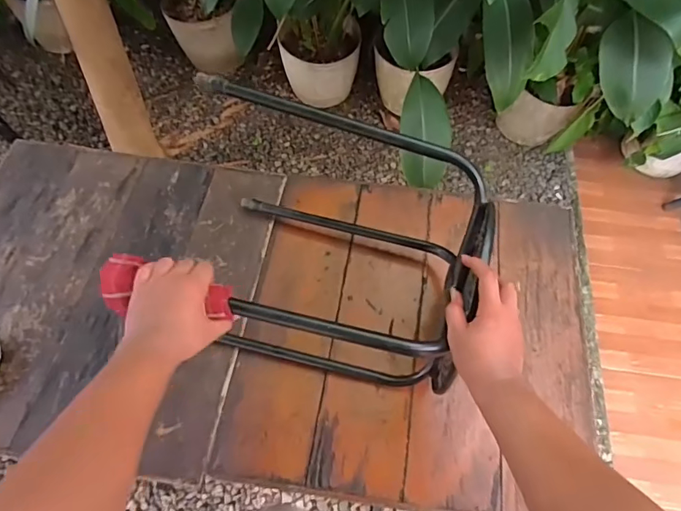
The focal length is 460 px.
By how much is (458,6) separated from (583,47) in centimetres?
53.1

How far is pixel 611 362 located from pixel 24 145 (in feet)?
5.70

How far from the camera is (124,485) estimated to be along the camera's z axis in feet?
1.16

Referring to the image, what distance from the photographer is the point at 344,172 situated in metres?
1.88

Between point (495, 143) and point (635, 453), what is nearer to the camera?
point (635, 453)

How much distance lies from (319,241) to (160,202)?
0.33 m

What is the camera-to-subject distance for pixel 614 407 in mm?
1446

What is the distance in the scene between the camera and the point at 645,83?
3.819 feet

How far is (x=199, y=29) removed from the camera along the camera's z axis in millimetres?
2046

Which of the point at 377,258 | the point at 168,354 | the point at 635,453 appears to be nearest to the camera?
the point at 168,354

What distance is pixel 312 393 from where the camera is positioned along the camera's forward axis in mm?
756

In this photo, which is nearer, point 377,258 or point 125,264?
point 125,264

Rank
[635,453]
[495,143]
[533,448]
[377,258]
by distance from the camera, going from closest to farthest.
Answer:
[533,448] < [377,258] < [635,453] < [495,143]

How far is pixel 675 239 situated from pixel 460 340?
5.537 ft

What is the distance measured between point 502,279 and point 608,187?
53.37 inches

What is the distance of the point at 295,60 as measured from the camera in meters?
1.93

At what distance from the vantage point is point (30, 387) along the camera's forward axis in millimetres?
764

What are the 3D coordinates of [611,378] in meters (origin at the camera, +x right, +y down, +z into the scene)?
(0.890, 0.404, 1.480)

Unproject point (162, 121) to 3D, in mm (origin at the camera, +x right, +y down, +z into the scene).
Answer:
(-741, -563, 1983)

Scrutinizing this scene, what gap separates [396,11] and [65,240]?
0.98 meters

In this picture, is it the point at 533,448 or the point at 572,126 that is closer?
the point at 533,448

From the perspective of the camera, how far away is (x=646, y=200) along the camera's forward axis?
70.73 inches

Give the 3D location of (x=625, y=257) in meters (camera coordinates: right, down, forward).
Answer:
(1.056, 0.009, 1.668)
